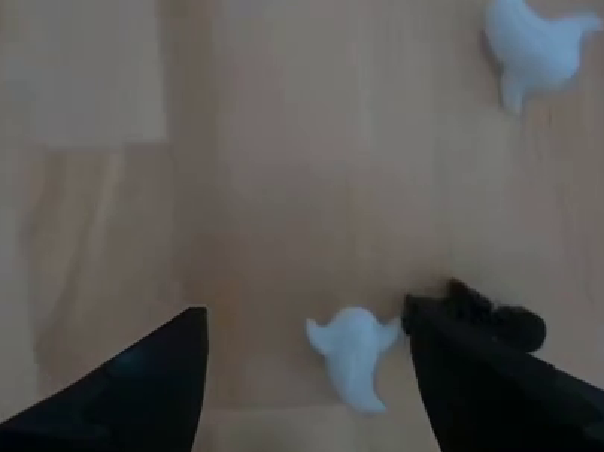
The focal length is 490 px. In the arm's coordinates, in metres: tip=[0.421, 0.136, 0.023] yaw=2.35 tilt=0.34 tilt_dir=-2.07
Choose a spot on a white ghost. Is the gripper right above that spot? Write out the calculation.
White ghost: at (354, 337)
Spot straight below the gripper: (312, 304)
Gap right in the picture ≈ 0.012 m
Gap up in the picture ≈ -0.009 m
Picture right, in the arm's axes = (cos(yaw), sin(yaw)) = (cos(2.35), sin(2.35)) = (-0.703, 0.711)
Picture up, in the arm's axes = (-sin(yaw), cos(yaw)) = (-0.711, -0.703)
Move = gap right × picture right + gap up × picture up = 0.012 × (-0.703, 0.711) + (-0.009) × (-0.711, -0.703) = (-0.002, 0.015) m
Goal = tip + move = (0.421, 0.136) + (-0.002, 0.015) = (0.419, 0.151) m
Length of the move = √((-0.002)² + 0.015²) = 0.015 m
Lined up (within 0.02 m)? 0.015 < 0.02, so yes
